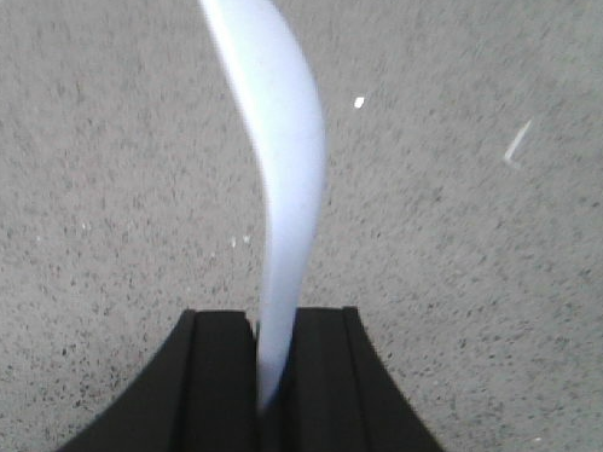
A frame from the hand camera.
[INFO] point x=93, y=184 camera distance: 36.6cm.
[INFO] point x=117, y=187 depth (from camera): 36.6cm.
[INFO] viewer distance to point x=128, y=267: 34.4cm.
